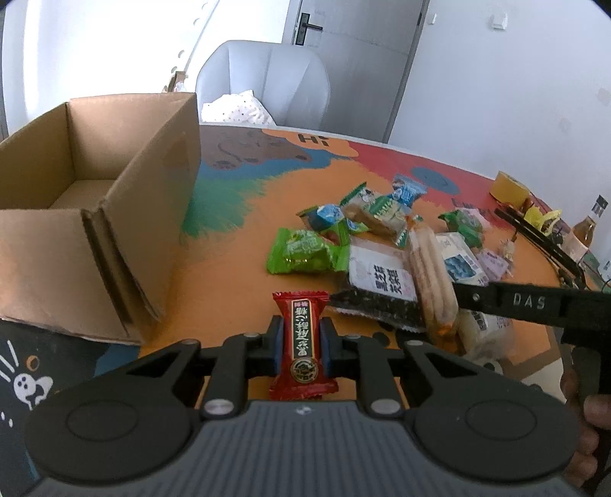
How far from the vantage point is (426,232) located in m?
0.20

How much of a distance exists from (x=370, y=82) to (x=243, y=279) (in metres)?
1.96

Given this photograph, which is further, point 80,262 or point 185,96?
point 185,96

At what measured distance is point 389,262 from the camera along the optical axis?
0.676 ft

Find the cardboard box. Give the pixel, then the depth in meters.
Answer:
(96,214), 0.083 meters

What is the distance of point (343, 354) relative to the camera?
100mm

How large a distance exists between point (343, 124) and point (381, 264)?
193.7 centimetres

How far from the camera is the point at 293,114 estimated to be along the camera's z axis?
0.94m

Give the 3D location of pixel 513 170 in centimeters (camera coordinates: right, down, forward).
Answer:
(80.3, -32.8, 83.4)

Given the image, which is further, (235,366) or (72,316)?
(72,316)

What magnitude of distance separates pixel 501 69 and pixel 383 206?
1180mm

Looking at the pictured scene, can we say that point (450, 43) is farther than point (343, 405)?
Yes

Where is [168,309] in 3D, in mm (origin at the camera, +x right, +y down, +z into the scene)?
(-90, 35, 173)

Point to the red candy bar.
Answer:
(303, 340)

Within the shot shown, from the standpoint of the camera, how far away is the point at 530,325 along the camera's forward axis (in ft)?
0.73

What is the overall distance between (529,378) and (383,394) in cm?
22.3

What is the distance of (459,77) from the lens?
3.571ft

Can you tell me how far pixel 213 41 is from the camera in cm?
137.5

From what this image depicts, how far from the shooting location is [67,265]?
89mm
